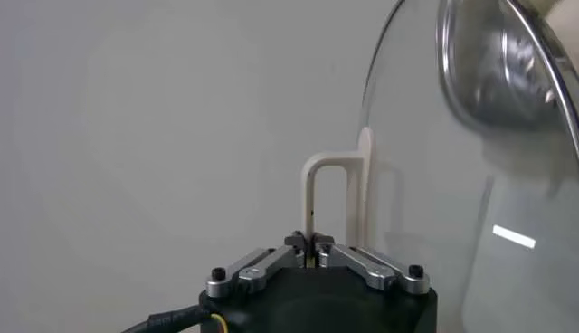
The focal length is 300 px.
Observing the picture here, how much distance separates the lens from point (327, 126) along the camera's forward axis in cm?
55.0

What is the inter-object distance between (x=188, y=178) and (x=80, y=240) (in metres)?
0.271

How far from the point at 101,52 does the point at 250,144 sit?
0.309 metres

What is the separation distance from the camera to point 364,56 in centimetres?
51.8

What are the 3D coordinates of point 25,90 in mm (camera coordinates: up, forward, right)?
(142, 533, -483)

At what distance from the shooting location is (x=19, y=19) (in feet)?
1.653

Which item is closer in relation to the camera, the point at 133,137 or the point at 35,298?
the point at 133,137

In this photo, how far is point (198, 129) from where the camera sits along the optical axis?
55.6 centimetres

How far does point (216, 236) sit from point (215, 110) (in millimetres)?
254

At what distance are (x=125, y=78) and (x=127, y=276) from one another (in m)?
0.413

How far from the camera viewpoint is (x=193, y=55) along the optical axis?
0.524 metres

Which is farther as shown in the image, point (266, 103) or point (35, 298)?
point (35, 298)

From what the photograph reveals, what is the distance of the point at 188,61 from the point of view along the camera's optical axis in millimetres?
527

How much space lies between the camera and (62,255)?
2.030 feet

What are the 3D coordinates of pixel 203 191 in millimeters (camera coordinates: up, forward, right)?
(-44, 588, -177)

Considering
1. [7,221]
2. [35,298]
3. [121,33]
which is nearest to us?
[121,33]

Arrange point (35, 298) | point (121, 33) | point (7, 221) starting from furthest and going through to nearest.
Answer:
point (35, 298)
point (7, 221)
point (121, 33)

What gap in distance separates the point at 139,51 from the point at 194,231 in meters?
0.354

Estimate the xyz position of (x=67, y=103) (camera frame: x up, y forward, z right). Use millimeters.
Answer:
(121, 544, -416)

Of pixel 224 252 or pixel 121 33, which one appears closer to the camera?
pixel 121 33

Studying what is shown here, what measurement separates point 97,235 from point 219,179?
0.948ft

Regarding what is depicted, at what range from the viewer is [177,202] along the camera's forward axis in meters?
0.595

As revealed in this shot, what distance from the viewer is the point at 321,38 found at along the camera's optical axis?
0.513 meters
